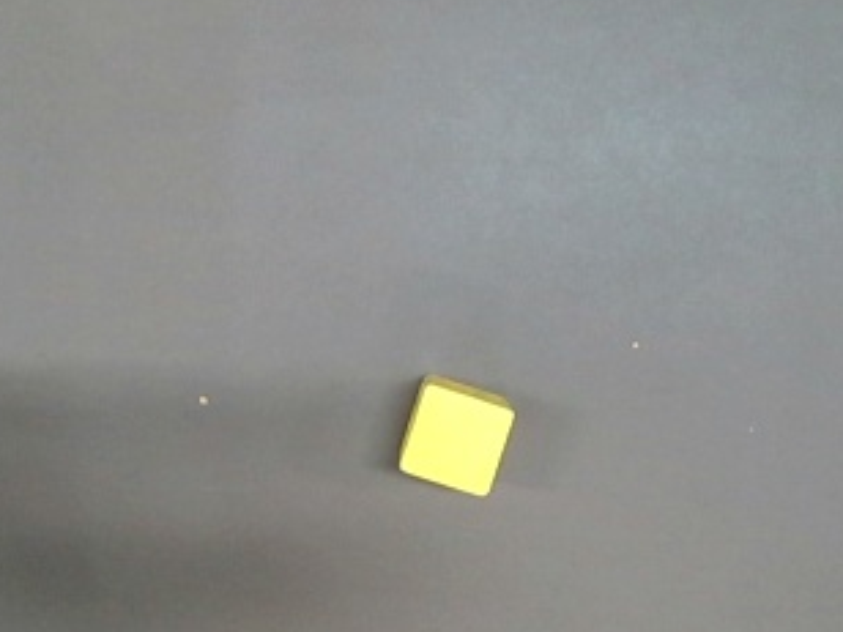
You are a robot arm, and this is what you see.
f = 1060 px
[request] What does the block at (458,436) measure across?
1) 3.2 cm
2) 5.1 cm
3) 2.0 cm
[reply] 2)
